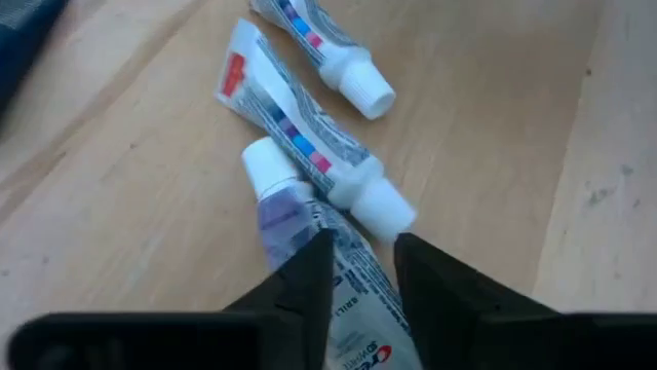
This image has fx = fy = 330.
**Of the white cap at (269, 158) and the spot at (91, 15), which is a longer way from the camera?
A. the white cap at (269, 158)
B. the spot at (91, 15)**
B.

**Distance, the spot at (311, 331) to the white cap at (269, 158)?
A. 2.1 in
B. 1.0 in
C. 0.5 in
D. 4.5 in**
A.

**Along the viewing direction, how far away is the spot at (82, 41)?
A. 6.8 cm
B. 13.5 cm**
B.

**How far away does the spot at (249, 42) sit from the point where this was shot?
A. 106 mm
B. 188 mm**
A.

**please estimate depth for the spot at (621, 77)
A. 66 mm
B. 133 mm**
B.

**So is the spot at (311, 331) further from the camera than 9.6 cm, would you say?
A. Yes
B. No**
B.

